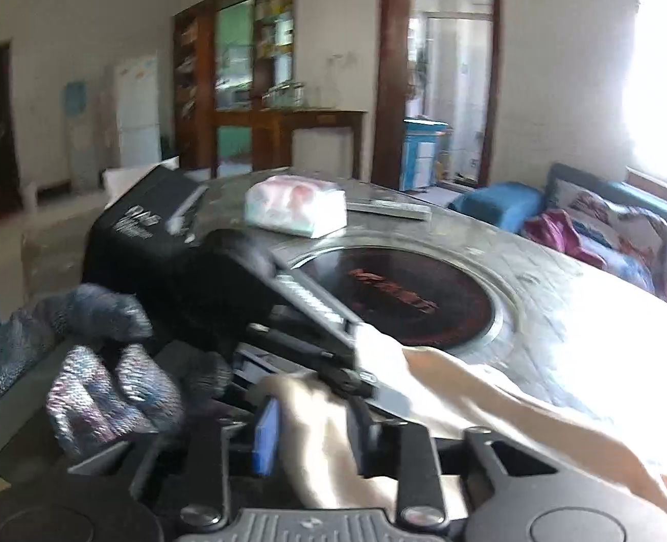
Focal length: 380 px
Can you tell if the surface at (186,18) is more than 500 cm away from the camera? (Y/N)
N
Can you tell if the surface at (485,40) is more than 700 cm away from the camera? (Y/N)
N
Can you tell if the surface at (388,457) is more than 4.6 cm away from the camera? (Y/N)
Y
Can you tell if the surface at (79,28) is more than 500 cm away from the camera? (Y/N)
N
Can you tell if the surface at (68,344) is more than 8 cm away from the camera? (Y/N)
Y
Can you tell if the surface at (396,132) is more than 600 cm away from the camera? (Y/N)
N
